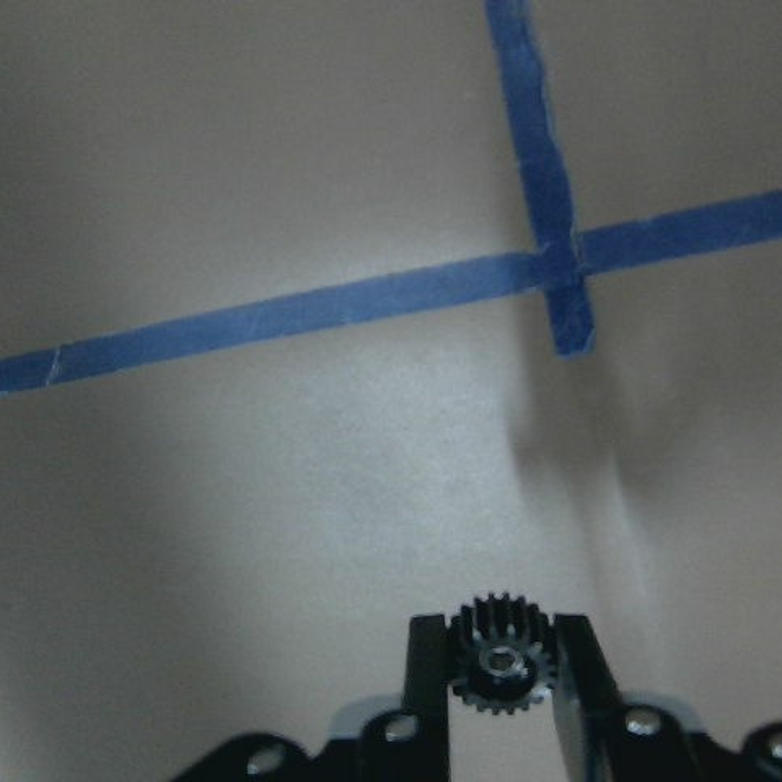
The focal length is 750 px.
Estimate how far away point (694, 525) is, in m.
0.18
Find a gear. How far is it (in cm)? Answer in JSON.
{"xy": [499, 634], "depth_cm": 15.6}
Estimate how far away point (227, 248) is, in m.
0.18
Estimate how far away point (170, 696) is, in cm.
24.0
